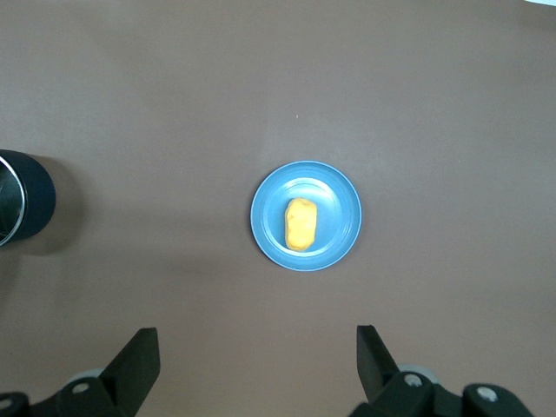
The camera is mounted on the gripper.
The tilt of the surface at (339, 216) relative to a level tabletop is 7 deg.
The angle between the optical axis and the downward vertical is 5 deg.
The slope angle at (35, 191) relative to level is 85 deg.
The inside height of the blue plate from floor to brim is 1.4 cm.
